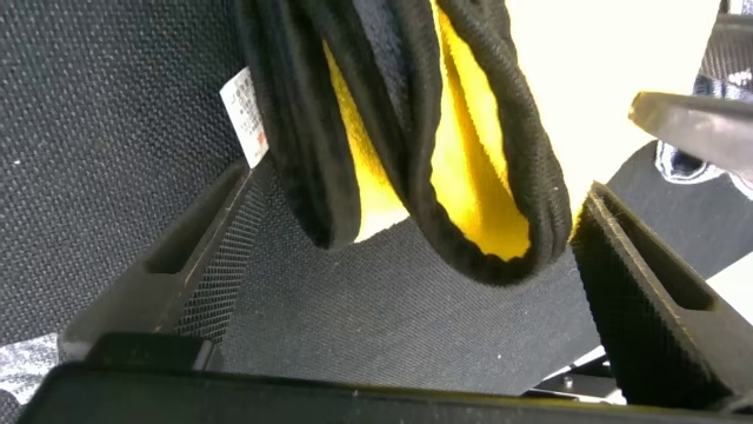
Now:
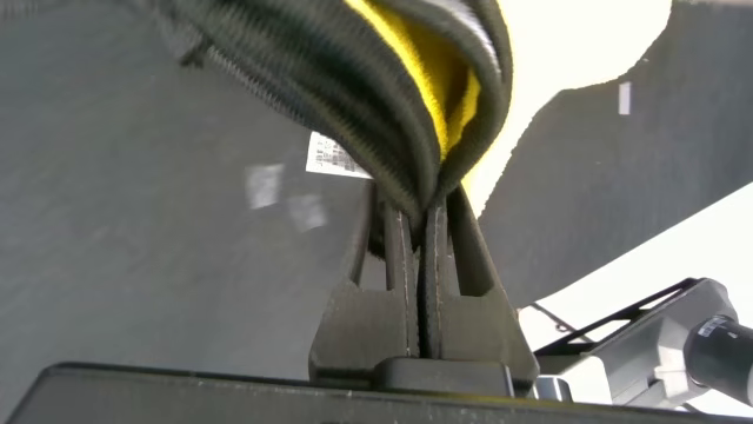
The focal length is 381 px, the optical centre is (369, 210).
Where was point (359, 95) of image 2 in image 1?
moved
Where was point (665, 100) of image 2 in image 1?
out of view
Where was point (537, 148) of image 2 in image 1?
[691, 197]
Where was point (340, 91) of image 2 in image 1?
moved
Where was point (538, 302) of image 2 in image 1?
hidden
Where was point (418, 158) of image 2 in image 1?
moved
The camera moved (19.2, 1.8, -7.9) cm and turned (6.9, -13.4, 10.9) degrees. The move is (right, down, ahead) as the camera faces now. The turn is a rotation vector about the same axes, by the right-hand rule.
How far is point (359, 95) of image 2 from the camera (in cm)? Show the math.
In image 1: it moved, so can't triangulate
Estimated depth ≈ 9.1 cm
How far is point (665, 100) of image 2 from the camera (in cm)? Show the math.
In image 1: out of view, so can't triangulate
Estimated depth ≈ 37.7 cm
